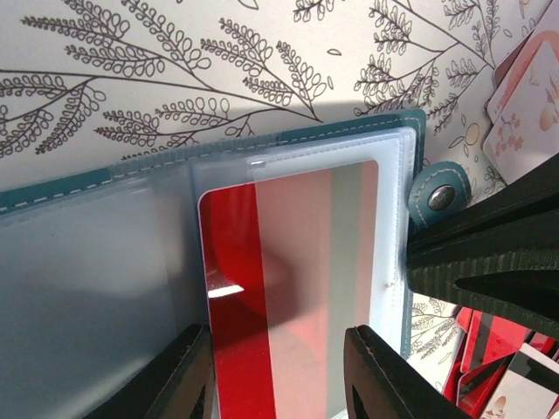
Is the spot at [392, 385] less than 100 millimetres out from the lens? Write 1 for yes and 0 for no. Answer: 1
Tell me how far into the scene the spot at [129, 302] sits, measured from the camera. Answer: Around 85 millimetres.
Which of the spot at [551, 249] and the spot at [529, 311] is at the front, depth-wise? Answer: The spot at [551, 249].
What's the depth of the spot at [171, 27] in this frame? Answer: Around 80 millimetres.
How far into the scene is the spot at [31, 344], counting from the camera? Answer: Around 76 millimetres.
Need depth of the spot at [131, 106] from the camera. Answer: Around 80 millimetres.
